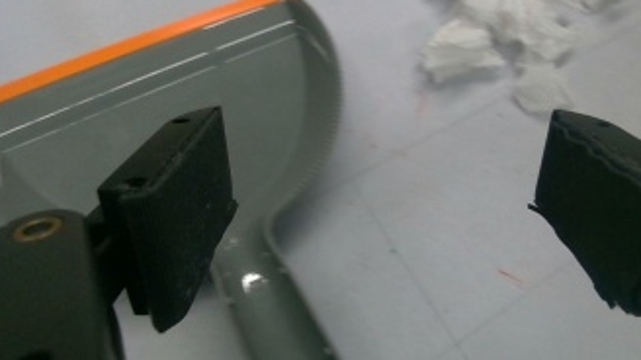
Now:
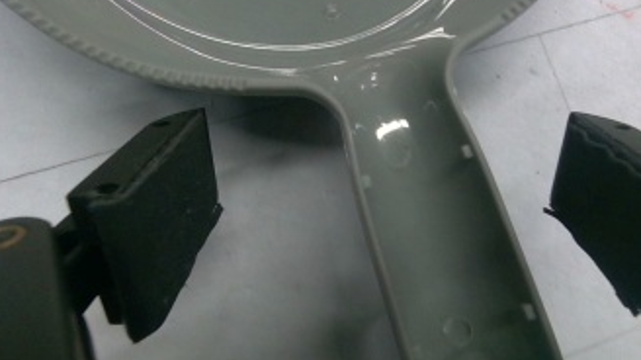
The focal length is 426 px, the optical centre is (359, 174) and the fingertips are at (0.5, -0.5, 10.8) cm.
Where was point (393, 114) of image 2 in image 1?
[252, 269]
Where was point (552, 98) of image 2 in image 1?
[364, 216]
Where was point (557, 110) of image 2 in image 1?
[369, 223]
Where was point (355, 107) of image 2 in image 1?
[223, 262]
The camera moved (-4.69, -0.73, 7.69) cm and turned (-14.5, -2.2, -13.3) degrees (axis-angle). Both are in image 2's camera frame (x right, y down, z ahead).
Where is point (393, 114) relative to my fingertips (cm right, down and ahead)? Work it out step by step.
Same point in image 1: (252, 269)
Lens distortion: small
Corrected for the turn = (252, 269) rotated by (14.5, 2.2, 13.3) degrees = (265, 136)
Shift in x = 265 - 393 = -128 px
Pixels from centre = 265 - 359 = -94 px
Depth = (focal length * move right - pixels from centre * move ahead) / shift = (426 * (-4.69) - (-94) * 7.69) / (-128) = (-1997.94 - (-722.86)) / (-128) = -1275.08 / (-128) = 10.0 cm
Right of the camera = (x - centre x) * depth / focal length = (393 - 359) * 10.0 / 426 = 0.8 cm
Down from the camera = (y - centre y) * depth / focal length = (114 - 174) * 10.0 / 426 = -1.4 cm
From the fingertips = (right, down, depth) - fingertips = (0.8, -1.4, 10.0) - (0.5, -0.5, 10.8) = (0.3, -0.9, -0.8) cm
If I closed now, would that point be between the fingertips? maybe
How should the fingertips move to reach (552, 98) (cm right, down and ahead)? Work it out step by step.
Same point in image 1: (364, 216)
Lens distortion: small
Corrected for the turn = (364, 216) rotated by (14.5, 2.2, 13.3) degrees = (383, 110)
Shift in x = 383 - 552 = -169 px
Pixels from centre = 383 - 359 = 24 px
Depth = (focal length * move right - pixels from centre * move ahead) / shift = (426 * (-4.69) - 24 * 7.69) / (-169) = (-1997.94 - 184.56) / (-169) = -2182.5 / (-169) = 12.9 cm
Right of the camera = (x - centre x) * depth / focal length = (552 - 359) * 12.9 / 426 = 5.8 cm
Down from the camera = (y - centre y) * depth / focal length = (98 - 174) * 12.9 / 426 = -2.3 cm
From the fingertips = (right, down, depth) - fingertips = (5.8, -2.3, 12.9) - (0.5, -0.5, 10.8) = (5.3, -1.8, 2.1) cm
If I closed now, would that point be between the fingertips? no
